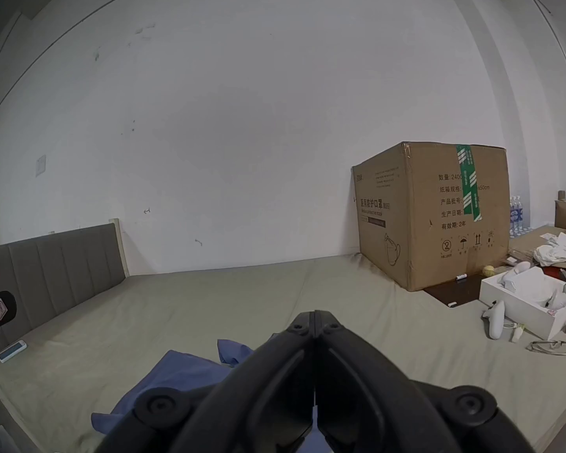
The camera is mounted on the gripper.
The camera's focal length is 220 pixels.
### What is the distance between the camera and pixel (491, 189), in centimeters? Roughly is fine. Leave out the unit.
57

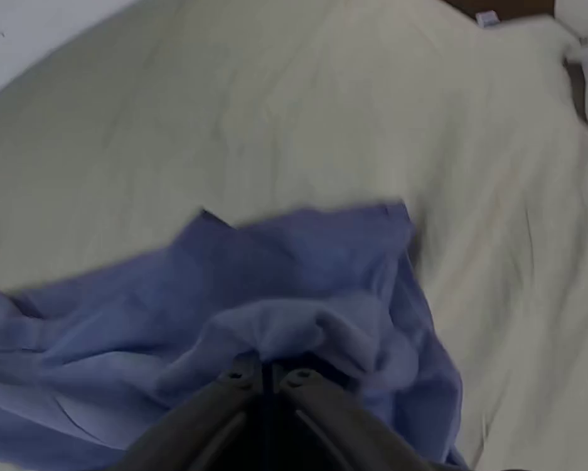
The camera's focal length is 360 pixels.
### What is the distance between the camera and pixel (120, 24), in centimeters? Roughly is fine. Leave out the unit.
68

